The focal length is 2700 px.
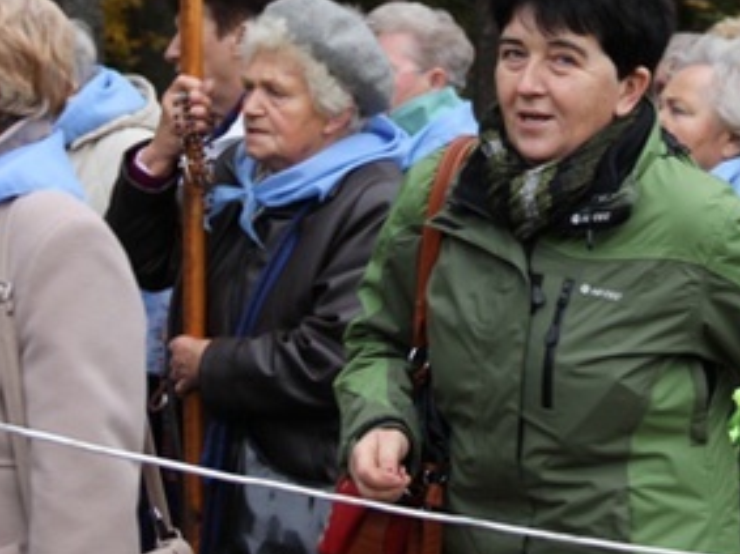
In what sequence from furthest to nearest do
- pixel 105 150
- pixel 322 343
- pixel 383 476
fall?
pixel 105 150, pixel 322 343, pixel 383 476

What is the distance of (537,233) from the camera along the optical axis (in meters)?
4.41

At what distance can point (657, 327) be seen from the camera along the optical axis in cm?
433

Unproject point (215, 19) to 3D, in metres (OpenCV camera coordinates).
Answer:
(-0.41, -0.69, 7.20)

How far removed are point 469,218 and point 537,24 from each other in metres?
0.34

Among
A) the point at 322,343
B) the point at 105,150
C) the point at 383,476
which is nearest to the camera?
the point at 383,476

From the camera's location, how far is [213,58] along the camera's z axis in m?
7.15

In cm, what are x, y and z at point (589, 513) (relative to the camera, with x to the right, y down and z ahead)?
(35, 38, 434)

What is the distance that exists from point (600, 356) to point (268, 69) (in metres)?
1.79

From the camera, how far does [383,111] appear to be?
5986 mm

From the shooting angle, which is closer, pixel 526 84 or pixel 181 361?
pixel 526 84

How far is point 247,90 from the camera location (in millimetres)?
5994

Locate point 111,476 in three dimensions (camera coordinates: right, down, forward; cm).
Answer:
(-42, 33, 446)

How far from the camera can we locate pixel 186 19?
6.27 metres

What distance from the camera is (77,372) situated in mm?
4482

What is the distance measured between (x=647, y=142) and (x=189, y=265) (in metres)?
1.75

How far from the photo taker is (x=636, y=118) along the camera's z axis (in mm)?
4469

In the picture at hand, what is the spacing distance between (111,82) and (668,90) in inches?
64.6

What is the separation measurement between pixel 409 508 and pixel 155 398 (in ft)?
6.85

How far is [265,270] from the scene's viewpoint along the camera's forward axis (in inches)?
227

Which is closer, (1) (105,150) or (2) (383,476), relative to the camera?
(2) (383,476)

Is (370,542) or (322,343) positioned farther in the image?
(322,343)

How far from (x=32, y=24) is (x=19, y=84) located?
0.12m
